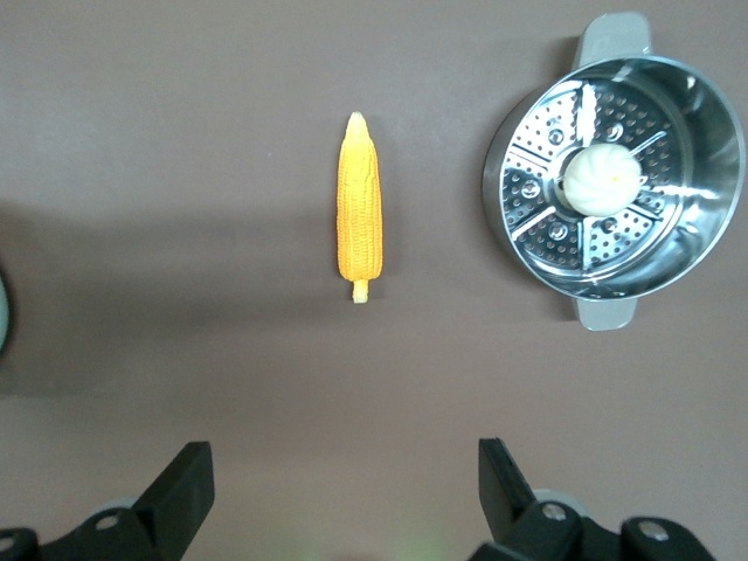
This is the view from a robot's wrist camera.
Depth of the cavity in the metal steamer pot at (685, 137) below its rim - 3 in
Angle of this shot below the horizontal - 75 deg
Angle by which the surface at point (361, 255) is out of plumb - 85 deg
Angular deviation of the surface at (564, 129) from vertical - 89 deg
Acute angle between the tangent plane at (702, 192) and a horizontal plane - 76 deg
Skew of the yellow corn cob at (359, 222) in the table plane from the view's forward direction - 2 deg
